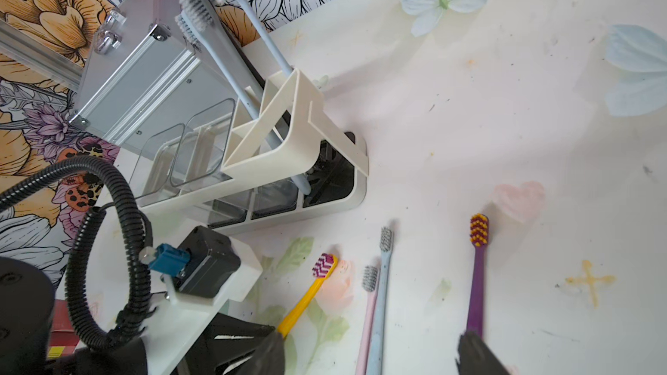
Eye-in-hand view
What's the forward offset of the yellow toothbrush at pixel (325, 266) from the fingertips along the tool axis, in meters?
0.155 m
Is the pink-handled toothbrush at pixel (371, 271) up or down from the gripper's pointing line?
Down
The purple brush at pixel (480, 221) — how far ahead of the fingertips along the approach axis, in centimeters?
12.4 cm
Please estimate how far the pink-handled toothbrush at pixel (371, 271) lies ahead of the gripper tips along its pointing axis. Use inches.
5.2 in
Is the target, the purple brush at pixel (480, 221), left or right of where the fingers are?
Right
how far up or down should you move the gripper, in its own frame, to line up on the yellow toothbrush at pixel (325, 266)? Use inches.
Down 4.4 in
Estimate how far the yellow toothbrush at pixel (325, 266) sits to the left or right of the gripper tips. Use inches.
Left 1.8 in
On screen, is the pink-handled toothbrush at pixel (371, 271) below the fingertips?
No
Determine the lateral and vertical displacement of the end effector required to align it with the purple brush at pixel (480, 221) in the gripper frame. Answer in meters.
Right 0.083 m and down 0.040 m
